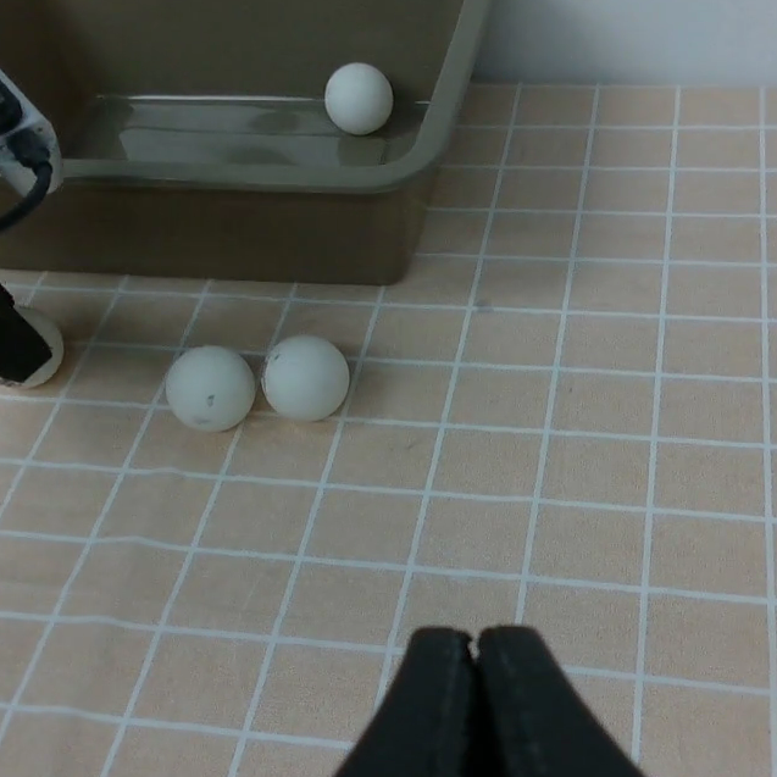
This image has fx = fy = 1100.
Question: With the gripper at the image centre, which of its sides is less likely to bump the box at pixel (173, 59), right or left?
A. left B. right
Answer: B

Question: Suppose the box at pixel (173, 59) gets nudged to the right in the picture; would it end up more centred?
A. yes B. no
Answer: A

